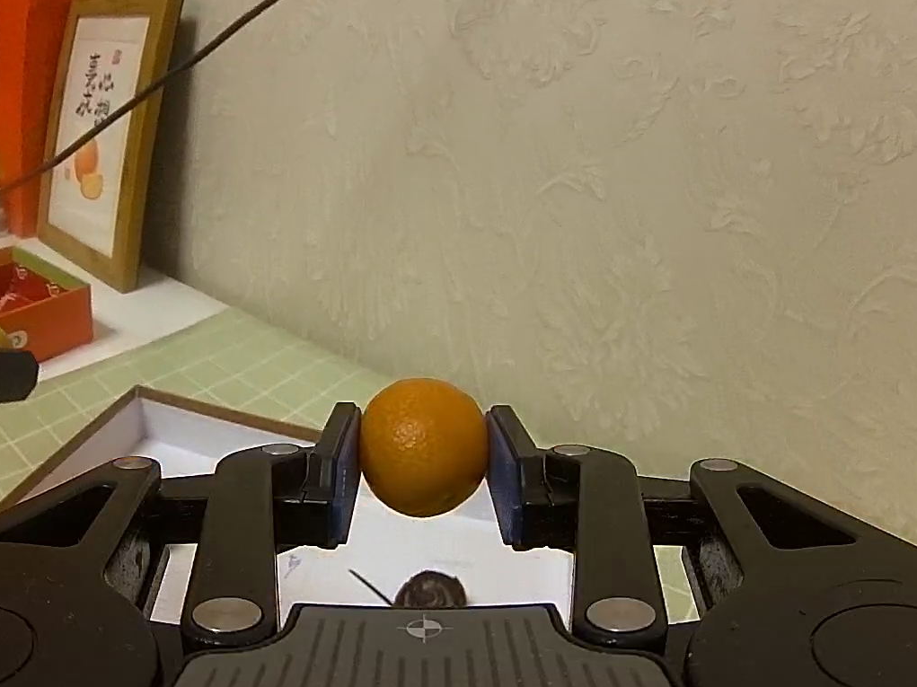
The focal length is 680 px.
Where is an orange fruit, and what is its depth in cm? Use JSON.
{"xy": [422, 431], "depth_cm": 12.9}
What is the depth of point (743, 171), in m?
0.439
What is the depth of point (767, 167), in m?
0.429
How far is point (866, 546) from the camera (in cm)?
6.1
